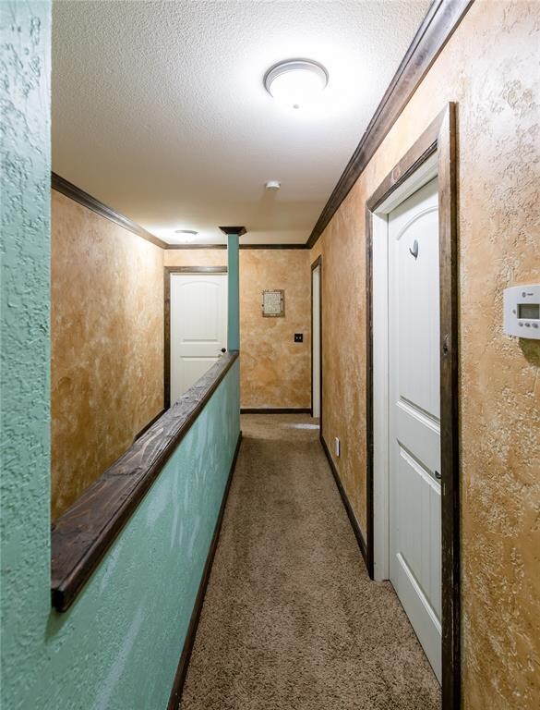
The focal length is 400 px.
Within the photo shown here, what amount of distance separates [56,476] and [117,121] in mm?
2248

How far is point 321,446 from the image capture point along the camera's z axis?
4055 mm

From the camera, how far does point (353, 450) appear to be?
257 centimetres

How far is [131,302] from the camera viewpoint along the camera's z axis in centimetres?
424

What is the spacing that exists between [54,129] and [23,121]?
6.47ft

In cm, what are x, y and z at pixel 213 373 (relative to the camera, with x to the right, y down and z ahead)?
(-37, 13, 263)

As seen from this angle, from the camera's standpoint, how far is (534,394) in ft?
2.71

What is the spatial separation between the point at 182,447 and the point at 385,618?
122 cm

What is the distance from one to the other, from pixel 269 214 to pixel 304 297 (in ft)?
5.70

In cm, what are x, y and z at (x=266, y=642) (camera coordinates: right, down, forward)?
(-2, 118, 163)

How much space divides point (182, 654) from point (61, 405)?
193 cm

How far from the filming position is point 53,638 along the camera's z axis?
0.57 meters

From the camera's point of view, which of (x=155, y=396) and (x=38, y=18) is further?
(x=155, y=396)

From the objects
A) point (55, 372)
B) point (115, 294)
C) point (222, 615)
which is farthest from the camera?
point (115, 294)

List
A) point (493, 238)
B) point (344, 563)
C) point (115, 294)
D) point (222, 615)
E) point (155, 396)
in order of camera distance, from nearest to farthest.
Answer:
point (493, 238), point (222, 615), point (344, 563), point (115, 294), point (155, 396)

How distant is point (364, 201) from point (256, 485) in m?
2.21

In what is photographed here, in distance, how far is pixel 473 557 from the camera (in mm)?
1060

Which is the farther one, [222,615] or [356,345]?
[356,345]

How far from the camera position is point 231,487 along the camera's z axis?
3107mm

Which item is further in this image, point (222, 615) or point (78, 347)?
point (78, 347)

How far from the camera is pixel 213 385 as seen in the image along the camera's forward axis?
2.27 m

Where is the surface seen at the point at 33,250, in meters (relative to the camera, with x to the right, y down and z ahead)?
(-0.29, -0.13, 0.49)

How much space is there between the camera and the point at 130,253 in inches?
163
